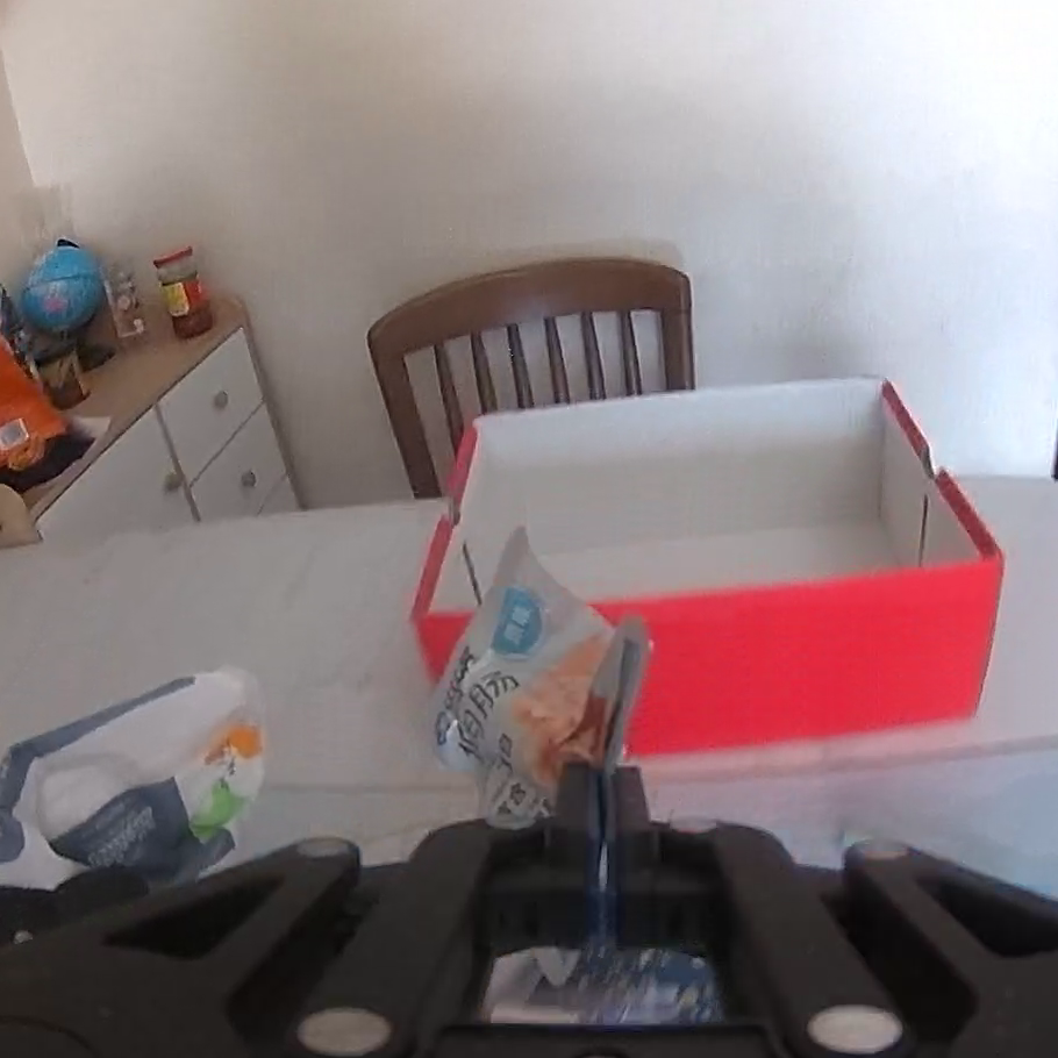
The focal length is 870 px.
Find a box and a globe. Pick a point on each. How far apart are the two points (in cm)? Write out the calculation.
Box: at (774, 638), depth ≈ 39.6 cm
Globe: at (64, 292), depth ≈ 109.3 cm
Difference across the image ≈ 101.7 cm
Depth difference = 109.3 - 39.6 = 69.7 cm
Total distance = √(difference across the image² + depth difference²) = √(101.7² + 69.7²) = 123.3 cm
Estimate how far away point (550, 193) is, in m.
1.136
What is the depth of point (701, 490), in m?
0.588
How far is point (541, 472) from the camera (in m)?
0.578
